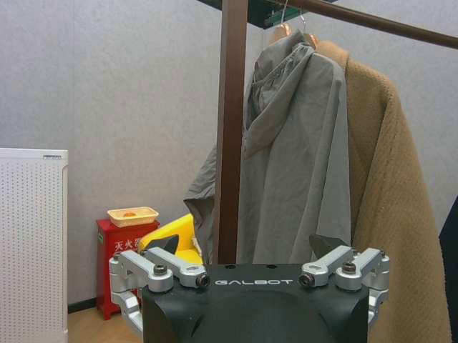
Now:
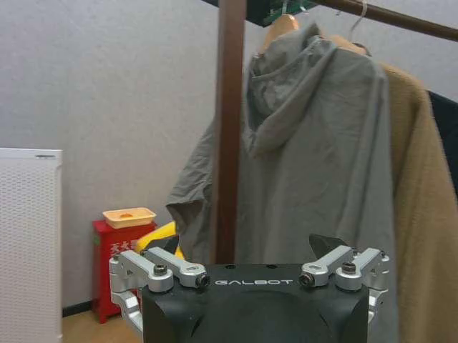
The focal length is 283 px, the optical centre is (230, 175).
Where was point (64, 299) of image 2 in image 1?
[70, 296]
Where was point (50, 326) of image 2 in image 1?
[57, 322]
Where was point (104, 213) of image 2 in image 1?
[108, 212]
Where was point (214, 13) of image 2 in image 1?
[215, 16]
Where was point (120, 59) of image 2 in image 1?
[124, 61]
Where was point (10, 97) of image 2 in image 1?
[17, 98]
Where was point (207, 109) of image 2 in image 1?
[209, 110]
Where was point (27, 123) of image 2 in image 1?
[33, 124]
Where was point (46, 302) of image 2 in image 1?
[52, 299]
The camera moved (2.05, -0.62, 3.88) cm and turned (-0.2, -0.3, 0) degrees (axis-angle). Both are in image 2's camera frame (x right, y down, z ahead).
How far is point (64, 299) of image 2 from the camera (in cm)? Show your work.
Same point in image 1: (70, 296)
Lens distortion: small
Corrected for the turn = (70, 296) rotated by (0.2, 0.3, 0) degrees = (72, 294)
Shift in x = 72 - 64 = 8 px, too small to triangulate
Estimated depth: about 170.7 cm
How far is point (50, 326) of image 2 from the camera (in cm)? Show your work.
Same point in image 1: (57, 322)
Lens distortion: small
Corrected for the turn = (57, 322) rotated by (0.2, 0.3, 0) degrees = (59, 320)
Shift in x = 59 - 50 = 9 px, too small to triangulate
Estimated depth: about 137.8 cm
